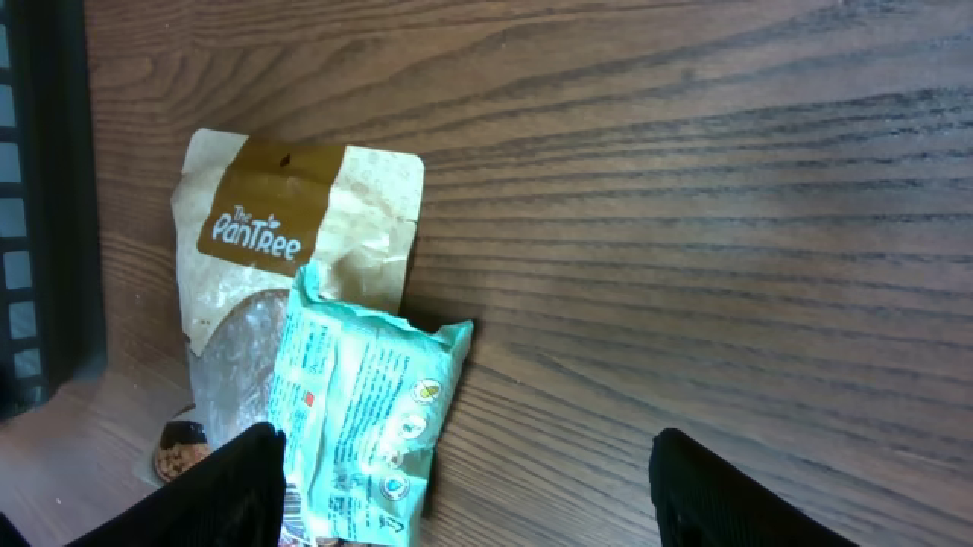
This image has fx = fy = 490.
If the gripper is at the image centre, which way, right or left, must it move in the image to get away from the tan snack pouch?
right
Reading the image line by line, starting at the top like a page of text, which of the packet seen at (367, 371) or the tan snack pouch comes earlier?
the tan snack pouch
